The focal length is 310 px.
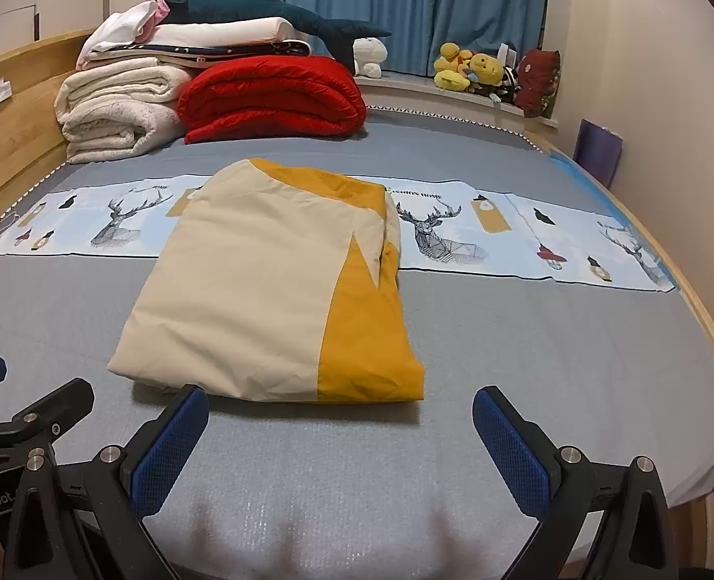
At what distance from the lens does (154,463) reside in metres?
0.067

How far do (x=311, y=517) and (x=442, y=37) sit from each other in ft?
7.391

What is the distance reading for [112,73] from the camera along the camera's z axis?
0.625m

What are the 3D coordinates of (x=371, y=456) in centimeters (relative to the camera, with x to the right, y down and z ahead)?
(1.4, 14.8, 25.4)

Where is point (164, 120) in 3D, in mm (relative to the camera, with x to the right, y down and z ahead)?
(-592, -536, 744)

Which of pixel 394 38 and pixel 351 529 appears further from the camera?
pixel 394 38

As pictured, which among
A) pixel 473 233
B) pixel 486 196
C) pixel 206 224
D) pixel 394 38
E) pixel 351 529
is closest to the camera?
pixel 351 529

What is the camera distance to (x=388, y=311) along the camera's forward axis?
0.304 metres

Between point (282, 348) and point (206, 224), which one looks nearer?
point (282, 348)

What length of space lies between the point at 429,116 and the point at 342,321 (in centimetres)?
127.9

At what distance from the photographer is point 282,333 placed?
0.262 metres

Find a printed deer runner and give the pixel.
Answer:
(491,235)

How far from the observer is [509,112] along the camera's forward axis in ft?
3.893

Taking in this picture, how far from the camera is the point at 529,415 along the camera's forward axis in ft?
0.943

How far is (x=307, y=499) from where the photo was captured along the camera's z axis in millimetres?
219

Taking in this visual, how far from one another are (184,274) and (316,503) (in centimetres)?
26.3

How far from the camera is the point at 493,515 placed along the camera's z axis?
8.32 inches

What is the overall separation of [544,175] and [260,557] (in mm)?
1146
